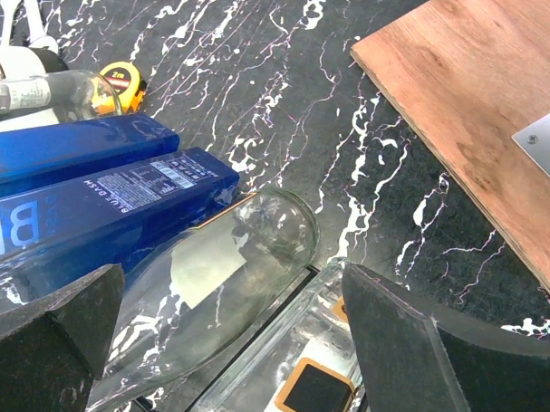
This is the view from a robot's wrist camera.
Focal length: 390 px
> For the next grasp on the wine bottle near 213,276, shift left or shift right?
Left for the wine bottle near 213,276.
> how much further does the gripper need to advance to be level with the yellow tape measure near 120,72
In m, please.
0.347 meters forward.
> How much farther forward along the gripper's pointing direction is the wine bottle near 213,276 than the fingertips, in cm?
5.5 centimeters.
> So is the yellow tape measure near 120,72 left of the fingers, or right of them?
That's left.
